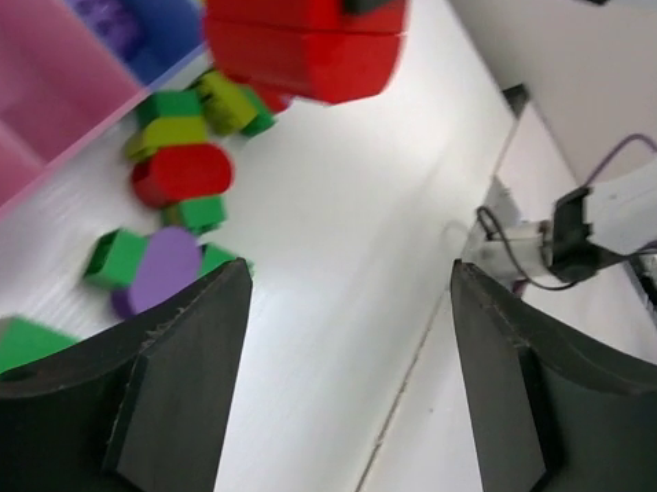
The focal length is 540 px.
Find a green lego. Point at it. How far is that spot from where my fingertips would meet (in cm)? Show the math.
Where the fingertips would meet: at (347, 272), depth ≈ 14.9 cm
Green lego: at (117, 253), depth ≈ 32.0 cm
Forward = object depth − fingertip depth = 32.0 − 14.9 = 17.1 cm
Right of the fingertips ≈ -14.6 cm
Down from the fingertips ≈ 1.0 cm
Total distance = √(forward² + right² + down²) = √(17.1² + (-14.6)² + 1.0²) = 22.5 cm
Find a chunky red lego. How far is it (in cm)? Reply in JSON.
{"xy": [282, 33], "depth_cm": 12.8}
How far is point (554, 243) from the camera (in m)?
0.58
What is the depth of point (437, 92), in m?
0.67
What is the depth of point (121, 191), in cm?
36.0
